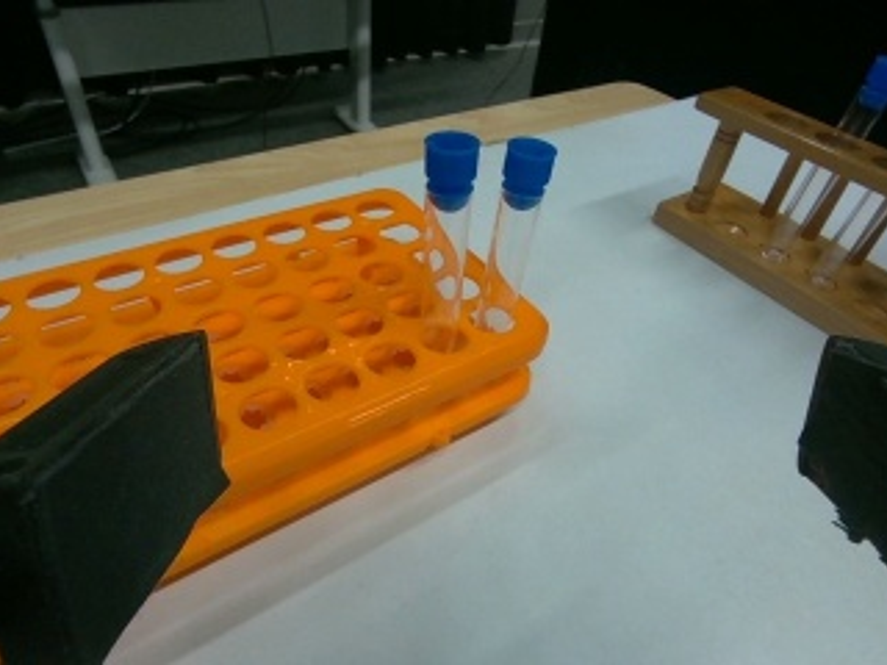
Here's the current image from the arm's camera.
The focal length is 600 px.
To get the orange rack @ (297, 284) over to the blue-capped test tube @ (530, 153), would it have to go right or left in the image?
right

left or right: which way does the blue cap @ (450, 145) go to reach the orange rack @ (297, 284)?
left

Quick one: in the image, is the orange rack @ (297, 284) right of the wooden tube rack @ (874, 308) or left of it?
left

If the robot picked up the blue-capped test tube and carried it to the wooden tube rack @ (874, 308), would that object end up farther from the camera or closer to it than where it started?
farther

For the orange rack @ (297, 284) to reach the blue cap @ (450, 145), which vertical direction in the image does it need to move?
up

